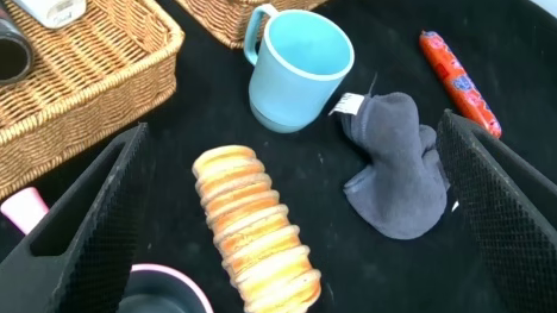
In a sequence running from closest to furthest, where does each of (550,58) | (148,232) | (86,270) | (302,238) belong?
(86,270)
(148,232)
(302,238)
(550,58)

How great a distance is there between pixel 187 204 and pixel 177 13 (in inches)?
9.13

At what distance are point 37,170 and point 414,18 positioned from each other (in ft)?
1.66

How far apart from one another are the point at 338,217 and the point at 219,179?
0.12 meters

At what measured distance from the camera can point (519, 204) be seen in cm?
8.6

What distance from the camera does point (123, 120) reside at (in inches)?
13.10

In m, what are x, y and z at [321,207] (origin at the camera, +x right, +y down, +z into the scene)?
(0.039, 0.046, 0.354)

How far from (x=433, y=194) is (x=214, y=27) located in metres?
0.28

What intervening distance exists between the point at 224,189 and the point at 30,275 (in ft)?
0.75

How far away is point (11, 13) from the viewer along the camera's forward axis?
1.150 feet

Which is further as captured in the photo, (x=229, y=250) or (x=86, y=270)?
(x=229, y=250)

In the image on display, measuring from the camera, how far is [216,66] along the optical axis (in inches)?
15.82

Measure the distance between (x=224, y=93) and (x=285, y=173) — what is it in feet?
0.34

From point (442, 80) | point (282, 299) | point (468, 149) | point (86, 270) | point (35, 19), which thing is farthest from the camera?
point (442, 80)

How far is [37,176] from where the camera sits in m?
0.29

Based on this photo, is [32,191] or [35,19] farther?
[35,19]

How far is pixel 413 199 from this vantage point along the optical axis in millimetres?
349

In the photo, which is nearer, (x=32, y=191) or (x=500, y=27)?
(x=32, y=191)

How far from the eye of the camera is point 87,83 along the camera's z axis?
34.0 cm

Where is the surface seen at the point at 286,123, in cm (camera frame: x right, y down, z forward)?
(0.7, -3.2, 36.7)

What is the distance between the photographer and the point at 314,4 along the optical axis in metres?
0.50

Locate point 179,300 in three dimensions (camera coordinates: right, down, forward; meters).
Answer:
(-0.069, 0.100, 0.266)

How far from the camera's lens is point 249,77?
40.7cm
